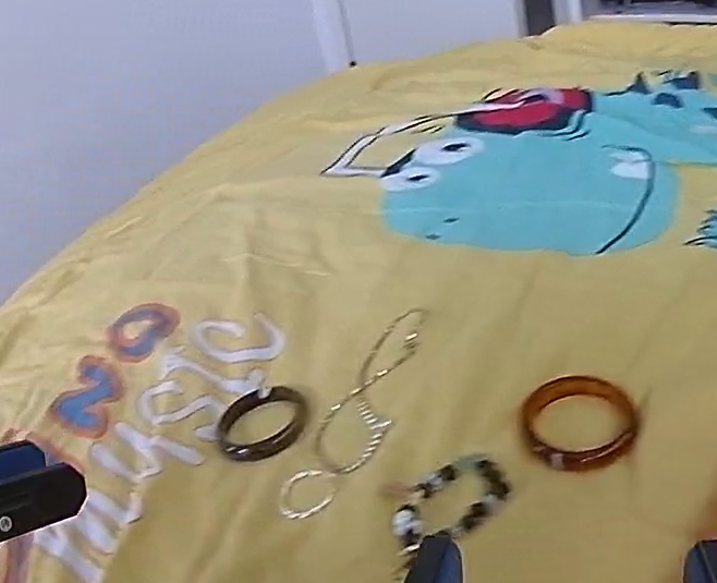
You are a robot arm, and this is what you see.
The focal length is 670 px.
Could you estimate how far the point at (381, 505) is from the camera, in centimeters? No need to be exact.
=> 40 cm from the camera.
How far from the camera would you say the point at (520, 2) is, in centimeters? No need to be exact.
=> About 194 cm from the camera.
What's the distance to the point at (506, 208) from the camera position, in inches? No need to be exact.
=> About 26 in.
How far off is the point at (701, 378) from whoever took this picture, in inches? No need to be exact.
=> Close to 15 in.
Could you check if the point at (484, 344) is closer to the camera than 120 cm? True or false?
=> True.
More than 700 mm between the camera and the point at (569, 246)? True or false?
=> False.
